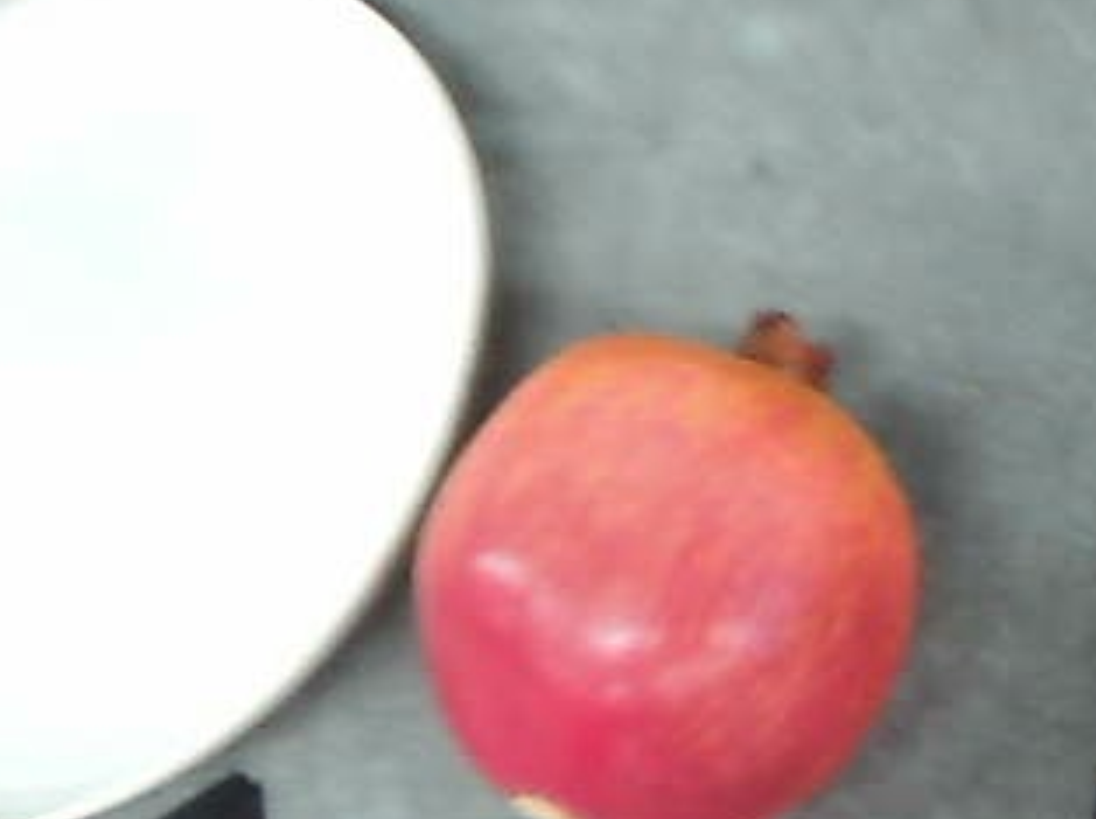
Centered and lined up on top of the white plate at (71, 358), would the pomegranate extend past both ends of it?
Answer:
no
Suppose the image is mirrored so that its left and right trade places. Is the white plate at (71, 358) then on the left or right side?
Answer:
right
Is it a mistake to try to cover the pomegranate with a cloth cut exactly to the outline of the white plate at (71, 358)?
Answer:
no
